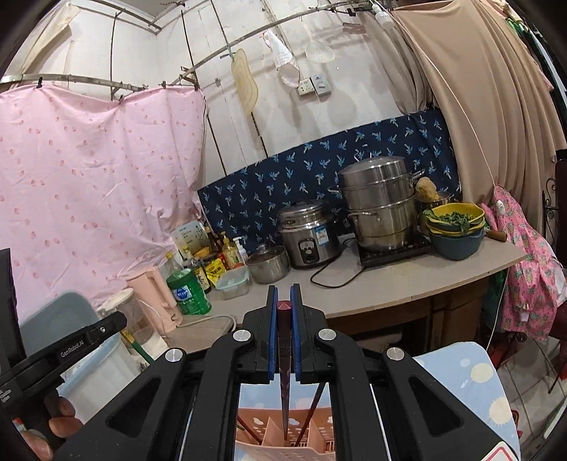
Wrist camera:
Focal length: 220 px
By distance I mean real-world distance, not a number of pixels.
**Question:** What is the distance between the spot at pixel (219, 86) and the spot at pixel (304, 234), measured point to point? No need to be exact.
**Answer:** About 1081 mm.

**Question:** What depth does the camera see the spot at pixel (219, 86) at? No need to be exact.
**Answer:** About 1093 mm.

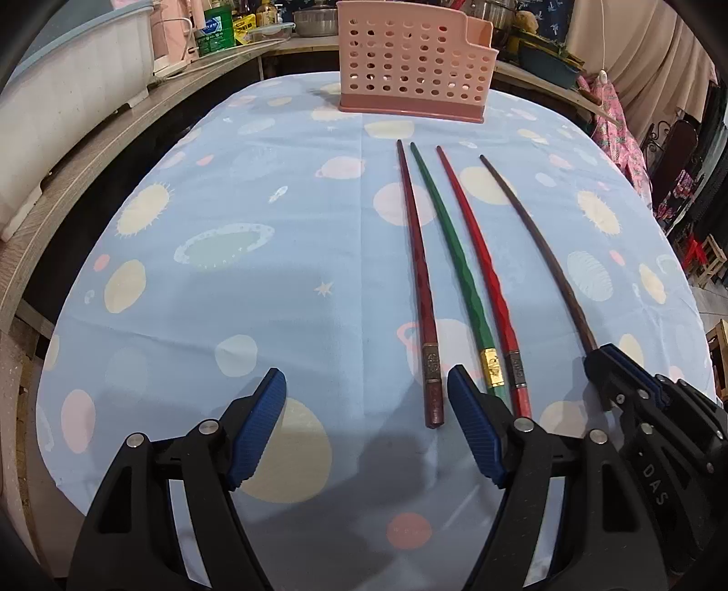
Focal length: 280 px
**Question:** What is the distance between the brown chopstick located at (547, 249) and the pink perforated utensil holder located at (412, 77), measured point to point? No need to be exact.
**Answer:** About 237 mm.

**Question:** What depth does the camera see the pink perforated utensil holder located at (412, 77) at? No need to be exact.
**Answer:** About 241 mm.

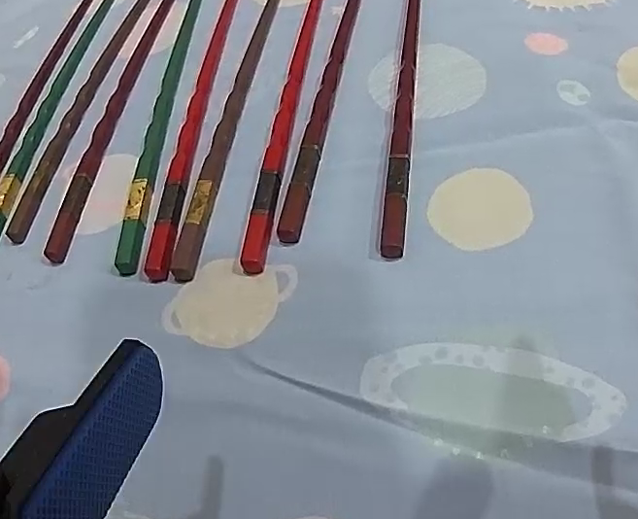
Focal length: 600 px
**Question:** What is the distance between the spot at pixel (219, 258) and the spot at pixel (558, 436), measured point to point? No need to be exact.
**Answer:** About 123 mm.

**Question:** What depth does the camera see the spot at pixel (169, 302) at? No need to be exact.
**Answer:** About 199 mm.

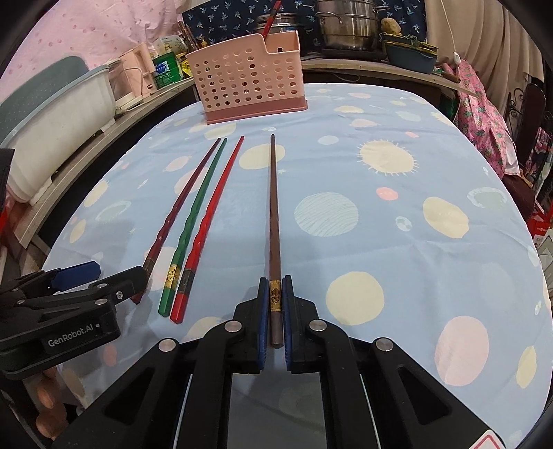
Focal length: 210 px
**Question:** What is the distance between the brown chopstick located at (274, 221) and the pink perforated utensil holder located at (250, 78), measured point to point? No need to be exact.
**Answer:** About 264 mm.

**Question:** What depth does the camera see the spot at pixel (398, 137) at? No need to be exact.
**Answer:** About 219 mm.

